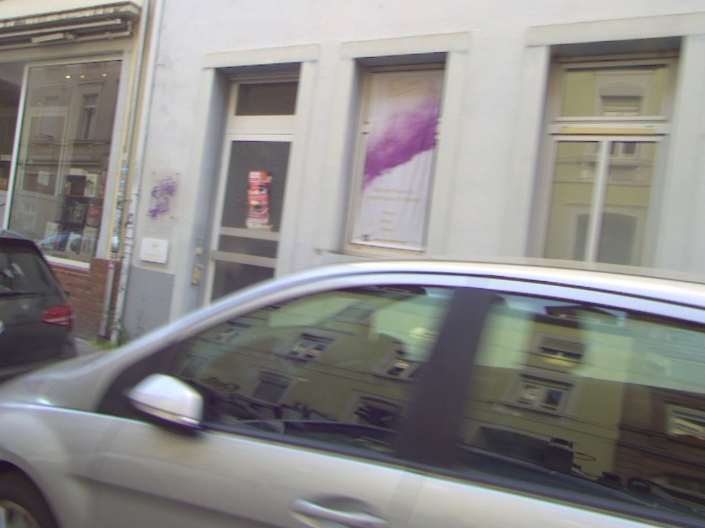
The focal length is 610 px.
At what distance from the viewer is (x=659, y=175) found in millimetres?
5072

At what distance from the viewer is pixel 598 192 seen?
17.3 feet

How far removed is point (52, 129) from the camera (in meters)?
26.9

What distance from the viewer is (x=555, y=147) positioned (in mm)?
5429

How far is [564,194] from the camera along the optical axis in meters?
5.77

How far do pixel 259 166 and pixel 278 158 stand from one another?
29cm

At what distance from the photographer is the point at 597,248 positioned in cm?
525

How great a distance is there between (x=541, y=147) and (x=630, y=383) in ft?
10.3

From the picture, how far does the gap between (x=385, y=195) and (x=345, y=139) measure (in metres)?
0.66

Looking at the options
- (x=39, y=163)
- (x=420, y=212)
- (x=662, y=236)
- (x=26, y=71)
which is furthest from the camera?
(x=39, y=163)

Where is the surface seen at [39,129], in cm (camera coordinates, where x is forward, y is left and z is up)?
(2714, 1464, 606)

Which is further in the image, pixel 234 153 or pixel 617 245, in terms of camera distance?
pixel 234 153

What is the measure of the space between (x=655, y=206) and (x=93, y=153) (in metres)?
13.2

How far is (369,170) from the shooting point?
243 inches

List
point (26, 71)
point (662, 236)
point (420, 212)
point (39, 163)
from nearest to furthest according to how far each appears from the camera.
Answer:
point (662, 236)
point (420, 212)
point (26, 71)
point (39, 163)

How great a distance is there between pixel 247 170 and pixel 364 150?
4.97 feet

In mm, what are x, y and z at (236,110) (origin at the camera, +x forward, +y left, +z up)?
(7036, 1373, 1738)

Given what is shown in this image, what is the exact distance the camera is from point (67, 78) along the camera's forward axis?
917cm

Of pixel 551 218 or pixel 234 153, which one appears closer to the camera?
pixel 551 218

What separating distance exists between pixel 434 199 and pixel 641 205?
1769 mm

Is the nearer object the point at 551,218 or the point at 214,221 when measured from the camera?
the point at 551,218

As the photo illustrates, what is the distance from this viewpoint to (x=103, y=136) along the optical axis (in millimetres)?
14865

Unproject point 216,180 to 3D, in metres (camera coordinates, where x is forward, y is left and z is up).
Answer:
(6.99, 1.61, 0.94)
